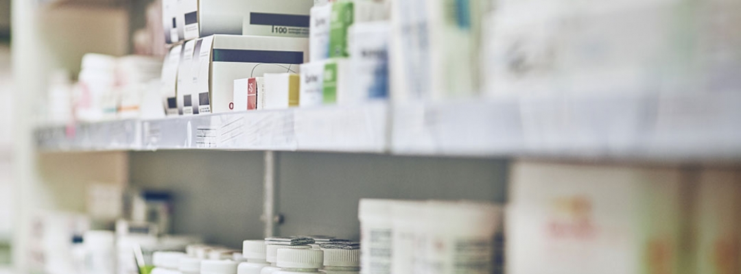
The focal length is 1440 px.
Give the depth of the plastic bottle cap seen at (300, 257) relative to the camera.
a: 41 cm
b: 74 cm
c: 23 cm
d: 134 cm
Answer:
d
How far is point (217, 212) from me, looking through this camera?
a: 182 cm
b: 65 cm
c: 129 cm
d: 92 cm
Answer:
a
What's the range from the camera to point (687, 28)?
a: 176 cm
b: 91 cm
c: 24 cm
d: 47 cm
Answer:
b
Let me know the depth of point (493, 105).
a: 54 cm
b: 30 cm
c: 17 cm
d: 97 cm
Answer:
d
